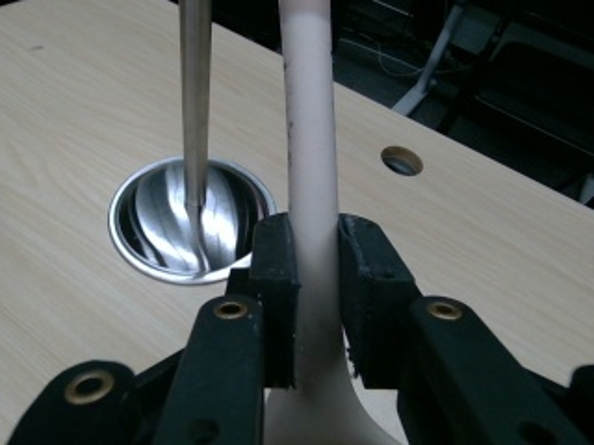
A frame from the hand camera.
estimated 3D distance, the spot at pixel x=518, y=319 to the spot at pixel x=169, y=23 (centimetres) = 56.2
the spot at pixel x=542, y=288 depth value (centimetres) = 38.5
measured distance the spot at pixel x=10, y=323 to the spot at pixel x=52, y=132 (centimetres) = 20.5
distance camera to the spot at pixel x=169, y=23 (centimetres) = 56.2
straight-line distance the spot at pixel x=199, y=178 to the spot at pixel x=457, y=21 (centimetres) = 150.8
the spot at pixel x=457, y=21 vs the spot at pixel x=518, y=319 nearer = spot at pixel x=518, y=319
